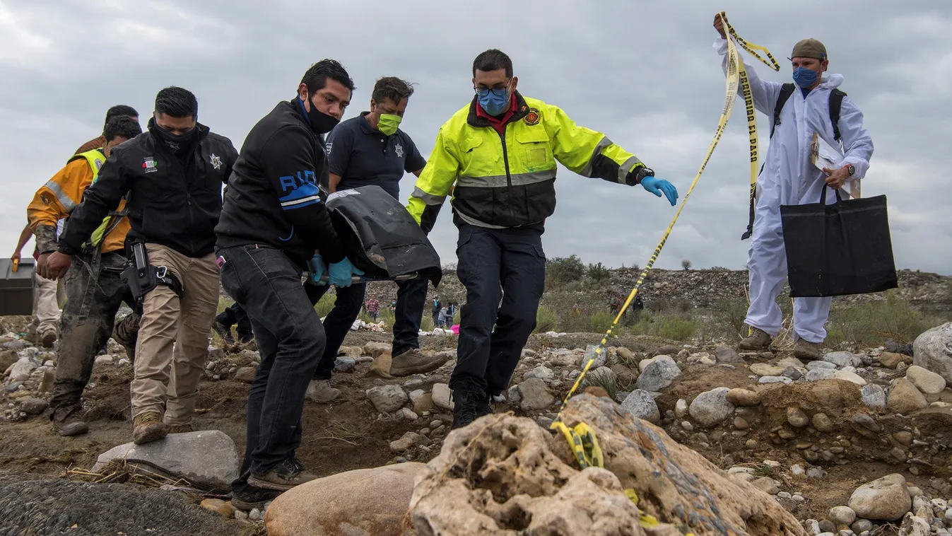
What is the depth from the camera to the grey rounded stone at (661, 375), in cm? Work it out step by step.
Edge pixels: (638, 388), (671, 357)
Real size across the view ~ 31.3 cm
Size in pixels = sqrt((671 - 638)**2 + (388 - 357)**2) = 45 px
Focal length ~ 710 px
Depth = focal length * real size / size in pixels = 710 * 31.3 / 45 = 493.8 cm
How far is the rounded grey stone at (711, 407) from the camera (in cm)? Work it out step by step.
Edge pixels: (690, 416), (730, 402)
Real size across the view ~ 26.4 cm
Size in pixels = sqrt((730 - 690)**2 + (416 - 402)**2) = 42 px
Depth = focal length * real size / size in pixels = 710 * 26.4 / 42 = 446.3 cm
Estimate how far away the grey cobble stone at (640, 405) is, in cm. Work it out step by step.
Edge pixels: (627, 394), (660, 417)
Real size across the view ~ 25.5 cm
Size in pixels = sqrt((660 - 627)**2 + (417 - 394)**2) = 40 px
Depth = focal length * real size / size in pixels = 710 * 25.5 / 40 = 452.6 cm
